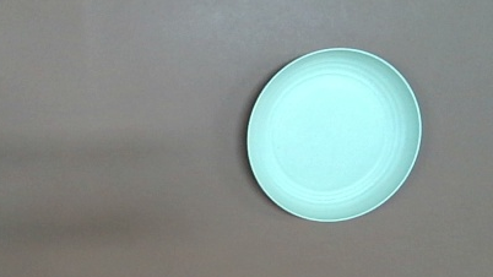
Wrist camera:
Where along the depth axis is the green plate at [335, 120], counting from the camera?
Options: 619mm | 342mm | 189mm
619mm
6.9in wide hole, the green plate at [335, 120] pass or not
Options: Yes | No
No
